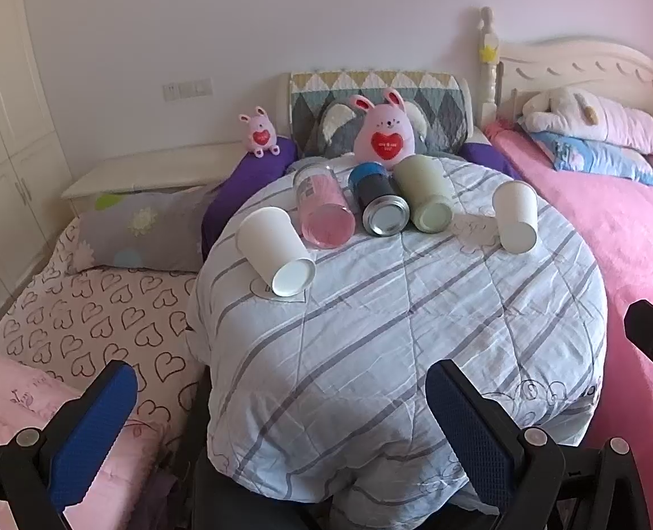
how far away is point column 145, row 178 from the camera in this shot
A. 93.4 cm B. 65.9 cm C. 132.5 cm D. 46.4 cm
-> C
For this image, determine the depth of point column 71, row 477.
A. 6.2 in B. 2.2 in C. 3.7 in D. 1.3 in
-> B
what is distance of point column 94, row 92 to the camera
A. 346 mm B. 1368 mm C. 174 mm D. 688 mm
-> B
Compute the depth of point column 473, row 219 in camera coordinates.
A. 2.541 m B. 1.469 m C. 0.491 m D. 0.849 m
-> C
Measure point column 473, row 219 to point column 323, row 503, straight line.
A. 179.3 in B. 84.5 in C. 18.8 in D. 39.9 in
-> C
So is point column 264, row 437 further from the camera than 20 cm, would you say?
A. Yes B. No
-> A
